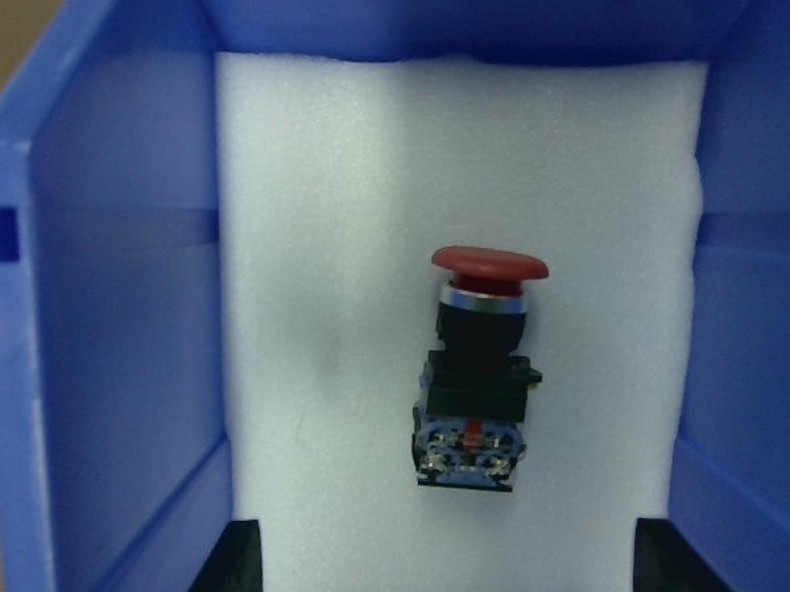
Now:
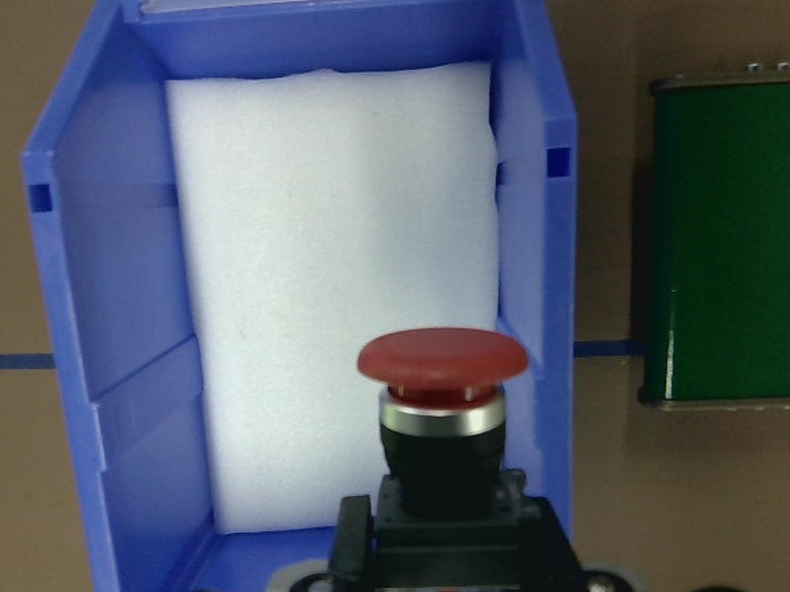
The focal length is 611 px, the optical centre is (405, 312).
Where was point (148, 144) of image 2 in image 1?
[187, 146]
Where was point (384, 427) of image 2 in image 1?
moved
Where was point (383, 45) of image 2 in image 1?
[564, 23]
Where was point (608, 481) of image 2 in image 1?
out of view
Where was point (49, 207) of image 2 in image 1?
[15, 253]
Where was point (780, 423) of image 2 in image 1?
out of view
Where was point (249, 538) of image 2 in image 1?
out of view
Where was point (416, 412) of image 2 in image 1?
moved
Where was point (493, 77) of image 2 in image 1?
[710, 88]
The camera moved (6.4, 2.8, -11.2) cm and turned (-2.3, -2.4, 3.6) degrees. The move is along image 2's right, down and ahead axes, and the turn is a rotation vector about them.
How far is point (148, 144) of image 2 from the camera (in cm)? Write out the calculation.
Same point in image 1: (187, 146)
Lens distortion: small
With the camera's turn undone = (187, 146) rotated by (2.3, 2.4, -3.6) degrees = (202, 135)
Shift in x = 202 − 148 = 54 px
Pixels from centre = 202 − 405 = -203 px
Depth = (focal length × move right − pixels from centre × move ahead) ÷ shift = (611 × 6.4 − (-203) × (-11.2)) ÷ 54 = (3910.4 − 2273.6) ÷ 54 = 1636.8 ÷ 54 = 30.3 cm
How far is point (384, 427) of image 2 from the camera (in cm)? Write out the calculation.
Same point in image 1: it moved, so can't triangulate
Depth by eye ≈ 14.6 cm
